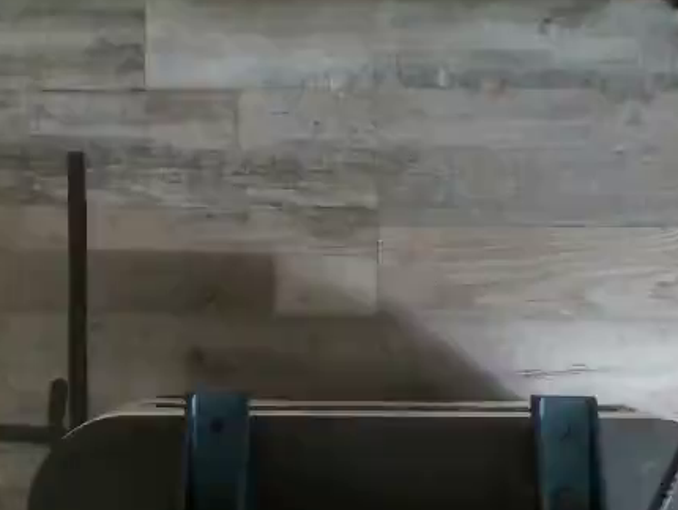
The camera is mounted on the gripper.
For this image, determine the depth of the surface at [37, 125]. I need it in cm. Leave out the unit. 99.9
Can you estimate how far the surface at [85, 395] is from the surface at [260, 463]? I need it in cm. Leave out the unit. 42.3
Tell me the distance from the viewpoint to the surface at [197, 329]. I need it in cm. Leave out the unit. 99.7
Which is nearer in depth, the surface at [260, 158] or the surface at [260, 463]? surface at [260, 463]
